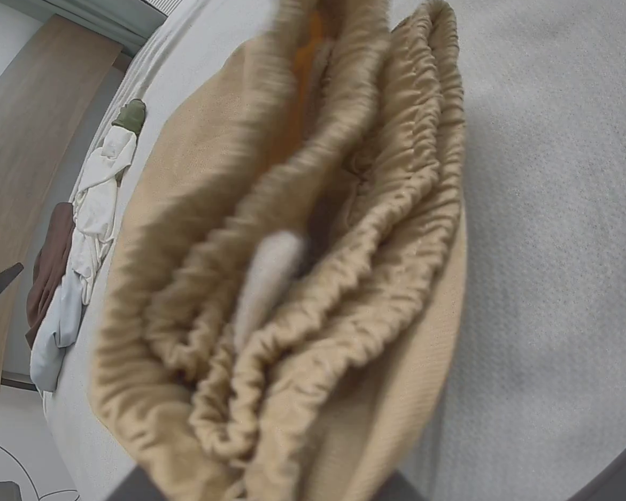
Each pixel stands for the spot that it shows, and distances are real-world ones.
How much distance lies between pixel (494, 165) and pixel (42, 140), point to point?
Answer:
47.9 inches
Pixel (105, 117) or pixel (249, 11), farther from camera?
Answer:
pixel (105, 117)
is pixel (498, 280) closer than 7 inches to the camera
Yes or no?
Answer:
yes
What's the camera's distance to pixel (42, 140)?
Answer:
25.6 inches
